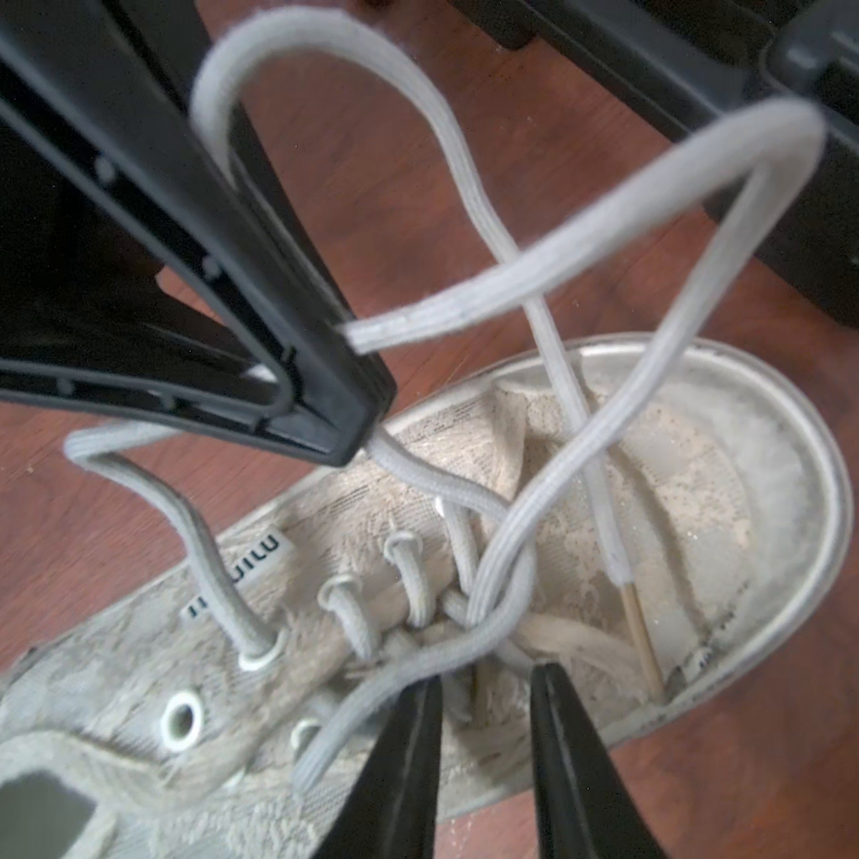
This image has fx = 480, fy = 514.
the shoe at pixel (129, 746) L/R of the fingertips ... left
